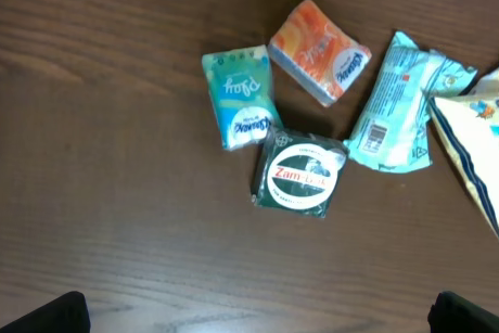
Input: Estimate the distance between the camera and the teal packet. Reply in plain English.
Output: Maybe 292 mm.
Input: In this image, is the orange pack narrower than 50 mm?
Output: No
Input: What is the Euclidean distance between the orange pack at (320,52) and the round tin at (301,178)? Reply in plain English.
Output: It's about 103 mm.
